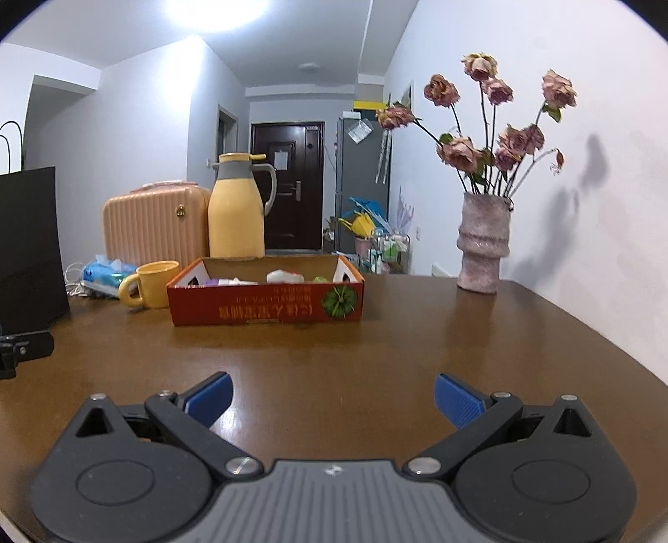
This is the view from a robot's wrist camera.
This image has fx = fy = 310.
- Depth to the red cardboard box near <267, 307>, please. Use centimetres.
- Around 49.7 cm.
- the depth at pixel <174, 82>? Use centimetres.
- Around 222.2 cm.
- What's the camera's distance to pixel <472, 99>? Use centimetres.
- Around 105.8 cm.
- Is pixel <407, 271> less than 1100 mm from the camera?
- Nope.
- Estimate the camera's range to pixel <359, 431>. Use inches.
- Around 11.0 in.
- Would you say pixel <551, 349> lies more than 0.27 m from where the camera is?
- Yep.
